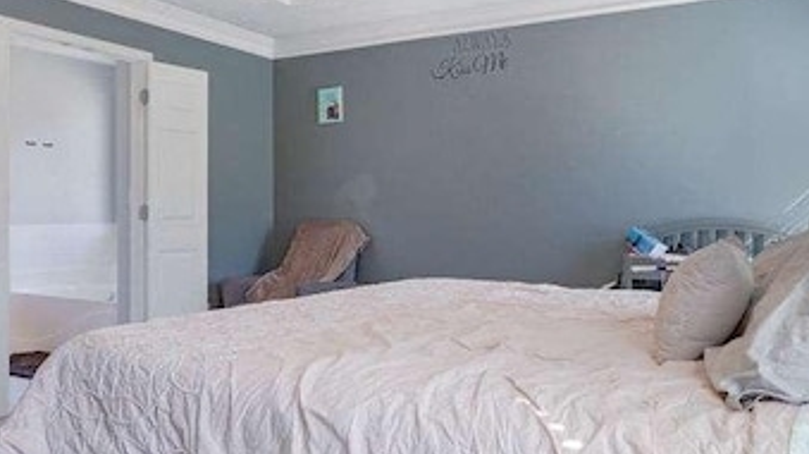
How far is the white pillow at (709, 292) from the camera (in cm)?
162.0
